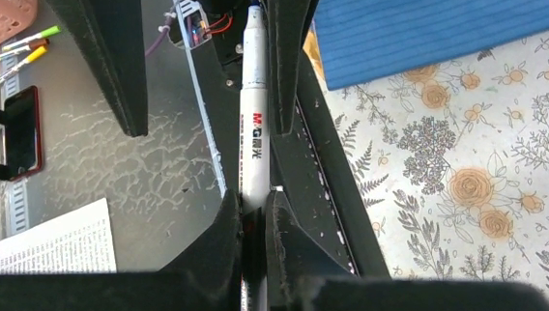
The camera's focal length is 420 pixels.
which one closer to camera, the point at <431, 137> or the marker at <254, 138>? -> the marker at <254, 138>
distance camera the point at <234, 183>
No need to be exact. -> around 21 inches
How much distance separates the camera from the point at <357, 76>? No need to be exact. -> around 19 inches
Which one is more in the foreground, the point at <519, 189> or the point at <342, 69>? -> the point at <519, 189>
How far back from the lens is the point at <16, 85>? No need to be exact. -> around 29 inches
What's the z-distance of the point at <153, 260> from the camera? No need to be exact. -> around 22 inches
